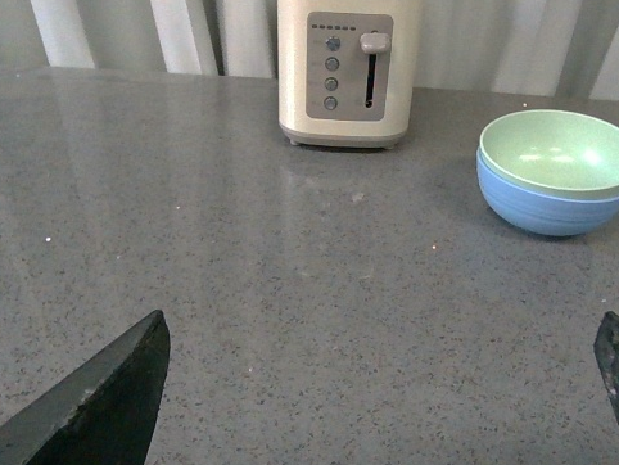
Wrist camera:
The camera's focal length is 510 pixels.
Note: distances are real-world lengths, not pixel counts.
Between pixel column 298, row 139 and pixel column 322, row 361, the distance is 30.5 centimetres.
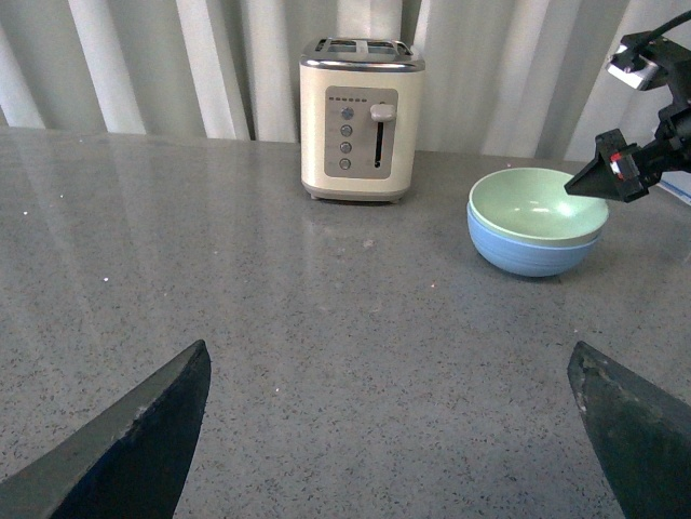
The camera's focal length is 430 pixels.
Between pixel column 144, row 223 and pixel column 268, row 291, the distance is 21.7 centimetres.
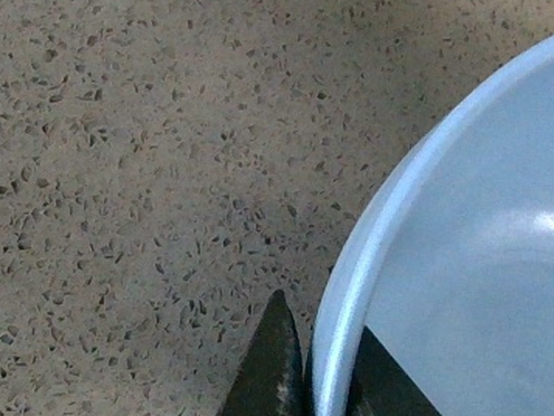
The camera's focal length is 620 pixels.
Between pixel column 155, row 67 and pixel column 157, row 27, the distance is 1.2 centimetres.
